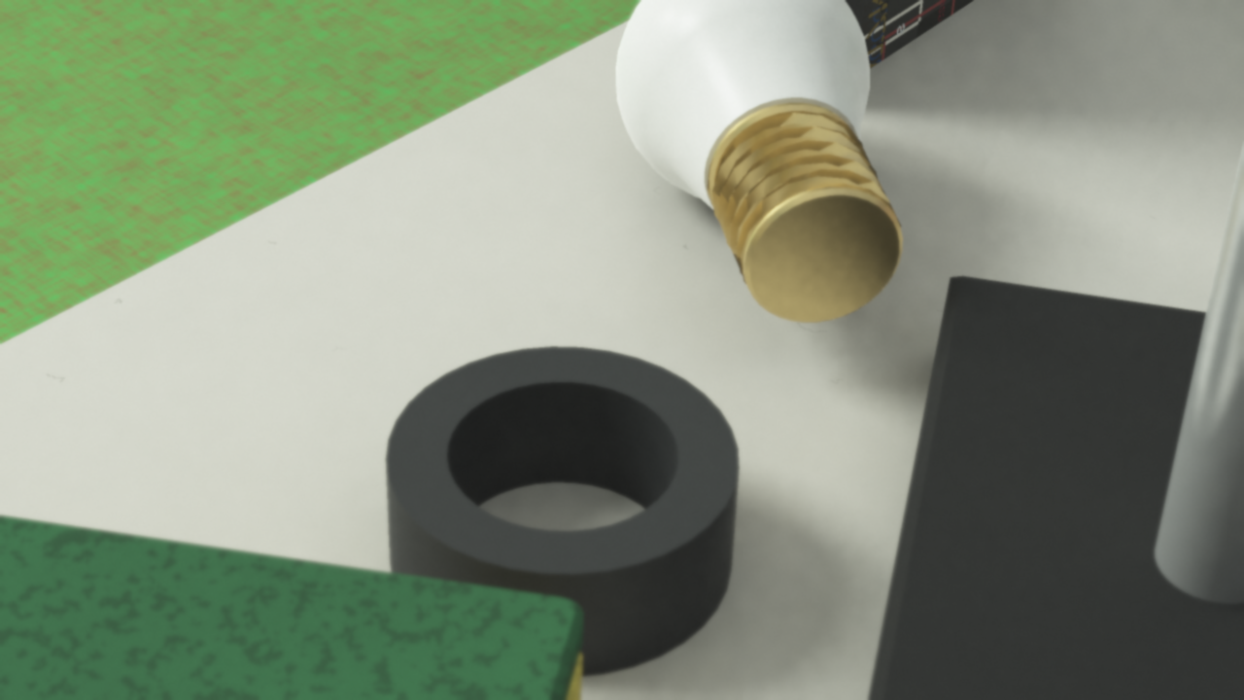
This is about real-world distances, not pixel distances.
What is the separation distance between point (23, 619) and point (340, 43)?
1.60m

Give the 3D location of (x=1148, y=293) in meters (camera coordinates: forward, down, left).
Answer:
(0.403, -0.009, -0.087)

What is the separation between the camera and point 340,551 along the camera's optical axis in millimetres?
347

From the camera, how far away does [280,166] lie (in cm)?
171.3

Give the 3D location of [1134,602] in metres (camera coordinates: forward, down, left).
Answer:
(0.319, 0.033, -0.067)

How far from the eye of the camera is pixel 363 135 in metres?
1.75

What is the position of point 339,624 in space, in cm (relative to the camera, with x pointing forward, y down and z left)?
(28.2, 3.2, 3.3)

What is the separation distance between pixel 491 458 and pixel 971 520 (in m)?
0.07

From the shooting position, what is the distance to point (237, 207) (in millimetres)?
1671

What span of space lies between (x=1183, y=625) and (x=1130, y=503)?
24mm

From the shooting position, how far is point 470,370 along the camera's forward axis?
350 millimetres

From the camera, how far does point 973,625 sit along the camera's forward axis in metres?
0.32

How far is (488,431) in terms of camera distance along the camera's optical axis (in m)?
0.35

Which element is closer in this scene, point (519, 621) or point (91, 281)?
point (519, 621)

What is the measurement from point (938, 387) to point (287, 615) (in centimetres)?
11.4

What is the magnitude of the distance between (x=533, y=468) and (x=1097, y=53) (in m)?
0.17

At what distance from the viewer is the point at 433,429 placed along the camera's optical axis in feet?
1.11

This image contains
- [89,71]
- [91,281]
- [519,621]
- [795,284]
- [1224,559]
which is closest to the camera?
[519,621]

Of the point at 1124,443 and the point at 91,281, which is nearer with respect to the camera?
the point at 1124,443

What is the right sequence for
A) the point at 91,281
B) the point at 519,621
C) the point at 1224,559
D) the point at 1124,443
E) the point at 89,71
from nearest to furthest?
the point at 519,621 → the point at 1224,559 → the point at 1124,443 → the point at 91,281 → the point at 89,71

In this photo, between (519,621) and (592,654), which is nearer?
(519,621)

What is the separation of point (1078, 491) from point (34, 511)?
0.488ft

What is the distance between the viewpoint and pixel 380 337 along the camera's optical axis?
38.7 centimetres
